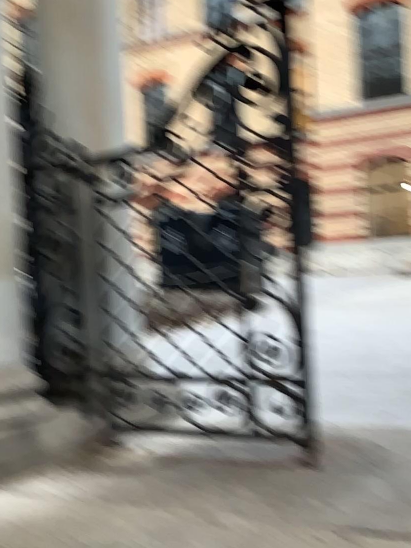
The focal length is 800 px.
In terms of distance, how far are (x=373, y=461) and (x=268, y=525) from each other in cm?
67

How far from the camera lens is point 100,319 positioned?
10.9 feet

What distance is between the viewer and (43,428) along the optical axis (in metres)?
2.89

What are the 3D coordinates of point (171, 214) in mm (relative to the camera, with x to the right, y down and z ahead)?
(-121, -211, 2846)

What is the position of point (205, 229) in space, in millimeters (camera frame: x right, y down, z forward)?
(-1, -154, 2781)

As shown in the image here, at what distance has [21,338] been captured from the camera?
2.83 m

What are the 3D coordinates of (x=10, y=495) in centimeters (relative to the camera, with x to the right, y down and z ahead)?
(-58, 65, 234)

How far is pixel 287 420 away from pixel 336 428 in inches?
16.7

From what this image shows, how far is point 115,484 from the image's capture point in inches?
94.8

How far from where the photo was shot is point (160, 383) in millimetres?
3099

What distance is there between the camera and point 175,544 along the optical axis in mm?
1867

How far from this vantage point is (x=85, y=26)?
3.33m

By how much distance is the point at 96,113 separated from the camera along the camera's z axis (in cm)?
333

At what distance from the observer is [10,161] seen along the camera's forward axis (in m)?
2.82
